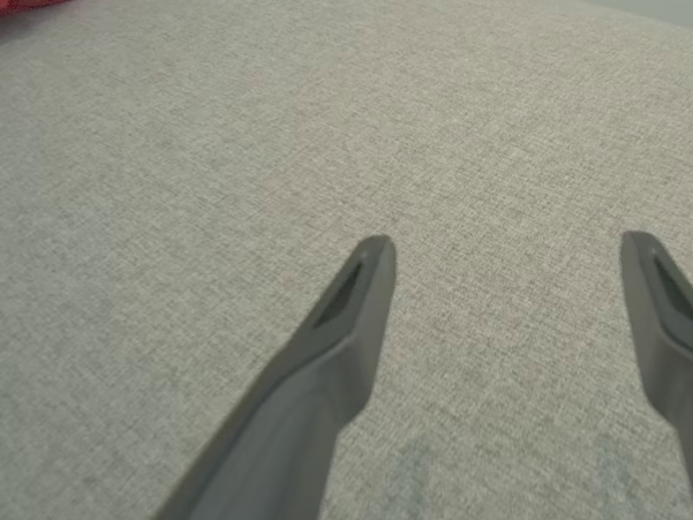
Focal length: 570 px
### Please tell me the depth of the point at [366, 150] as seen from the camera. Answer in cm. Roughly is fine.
~23 cm

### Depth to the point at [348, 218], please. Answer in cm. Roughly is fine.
~20 cm

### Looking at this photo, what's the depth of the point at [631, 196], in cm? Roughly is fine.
~18 cm

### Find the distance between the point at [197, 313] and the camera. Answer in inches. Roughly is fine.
~8 in

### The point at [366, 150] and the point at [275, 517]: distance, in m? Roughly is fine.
~0.18 m

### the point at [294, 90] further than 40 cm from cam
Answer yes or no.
no

